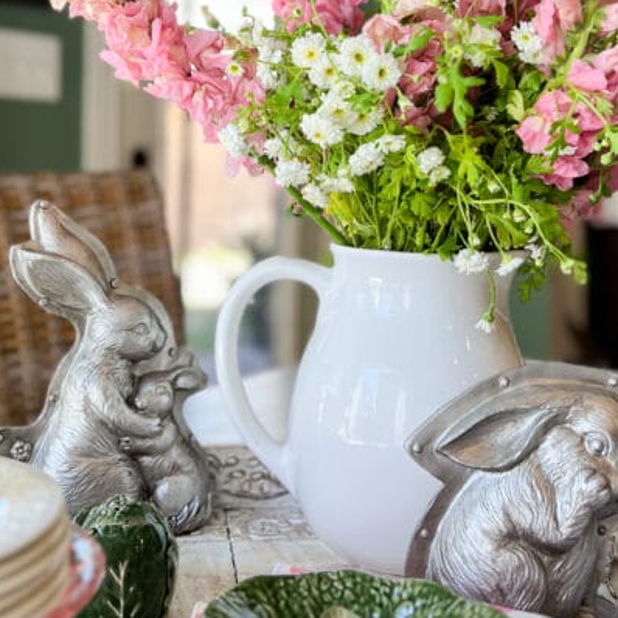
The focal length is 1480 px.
the white ceramic pitcher, width
Use meters.

0.187 metres.

